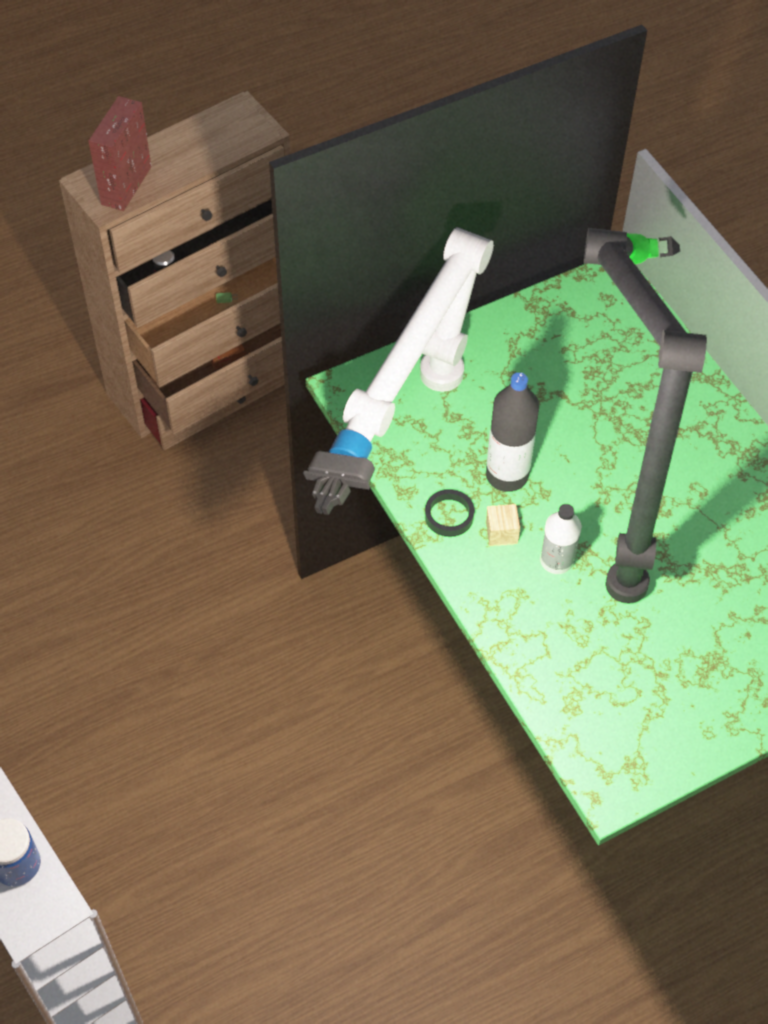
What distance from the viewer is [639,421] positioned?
3.308 metres

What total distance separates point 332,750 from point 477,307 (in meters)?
1.135

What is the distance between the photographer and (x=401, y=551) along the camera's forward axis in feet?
13.849

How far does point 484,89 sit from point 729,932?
1965 millimetres

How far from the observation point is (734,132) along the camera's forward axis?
5086 mm

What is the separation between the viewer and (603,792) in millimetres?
2858

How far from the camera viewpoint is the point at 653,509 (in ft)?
9.367

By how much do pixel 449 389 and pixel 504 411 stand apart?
34.7cm

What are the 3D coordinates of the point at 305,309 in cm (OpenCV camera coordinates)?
(-16.2, -41.7, 330.4)

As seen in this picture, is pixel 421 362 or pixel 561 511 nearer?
pixel 561 511

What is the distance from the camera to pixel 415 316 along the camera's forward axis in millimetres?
3111

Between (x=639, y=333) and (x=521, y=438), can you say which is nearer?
(x=521, y=438)

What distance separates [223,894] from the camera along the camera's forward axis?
12.163 ft

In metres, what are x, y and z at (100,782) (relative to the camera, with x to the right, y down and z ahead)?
(-0.682, 0.651, 3.857)

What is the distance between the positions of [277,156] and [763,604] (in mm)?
1658

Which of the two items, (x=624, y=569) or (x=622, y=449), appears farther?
(x=622, y=449)

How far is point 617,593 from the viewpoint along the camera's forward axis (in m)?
3.048

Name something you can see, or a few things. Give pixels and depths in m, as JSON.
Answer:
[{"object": "bottle", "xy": [560, 540], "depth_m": 3.005}, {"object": "block", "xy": [502, 525], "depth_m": 3.099}]
